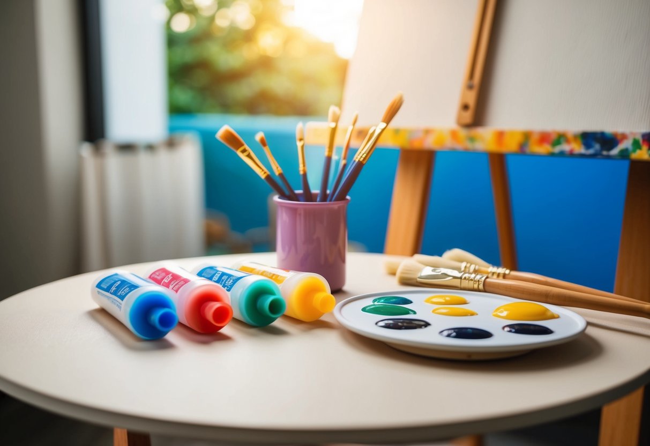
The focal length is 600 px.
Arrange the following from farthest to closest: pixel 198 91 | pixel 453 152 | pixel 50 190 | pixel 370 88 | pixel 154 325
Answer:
pixel 198 91, pixel 50 190, pixel 453 152, pixel 370 88, pixel 154 325

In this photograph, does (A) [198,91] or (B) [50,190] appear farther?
(A) [198,91]

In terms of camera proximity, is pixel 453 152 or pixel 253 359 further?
pixel 453 152

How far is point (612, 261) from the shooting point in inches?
52.8

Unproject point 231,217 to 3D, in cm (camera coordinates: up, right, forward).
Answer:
(3, -44, 281)

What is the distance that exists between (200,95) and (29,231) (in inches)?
229

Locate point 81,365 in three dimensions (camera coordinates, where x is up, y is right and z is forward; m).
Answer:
(-0.11, -0.19, 0.47)

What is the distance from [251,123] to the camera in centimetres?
299

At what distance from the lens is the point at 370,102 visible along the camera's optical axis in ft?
3.57

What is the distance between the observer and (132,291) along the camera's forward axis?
0.55 m

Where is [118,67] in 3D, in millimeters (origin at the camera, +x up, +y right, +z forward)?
(562, -747, 2176)

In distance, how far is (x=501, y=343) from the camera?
458 millimetres

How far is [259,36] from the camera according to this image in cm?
736

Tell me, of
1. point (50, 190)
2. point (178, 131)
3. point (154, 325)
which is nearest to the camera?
point (154, 325)

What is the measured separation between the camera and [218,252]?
9.75ft

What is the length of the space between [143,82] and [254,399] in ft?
6.83

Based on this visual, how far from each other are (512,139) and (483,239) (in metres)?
0.77

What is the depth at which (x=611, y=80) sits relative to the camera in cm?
80

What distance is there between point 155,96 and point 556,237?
1592 mm

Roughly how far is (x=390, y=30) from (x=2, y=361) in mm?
843

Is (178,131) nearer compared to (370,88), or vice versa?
(370,88)

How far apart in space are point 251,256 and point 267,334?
0.37m

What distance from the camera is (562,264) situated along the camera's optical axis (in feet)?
4.67
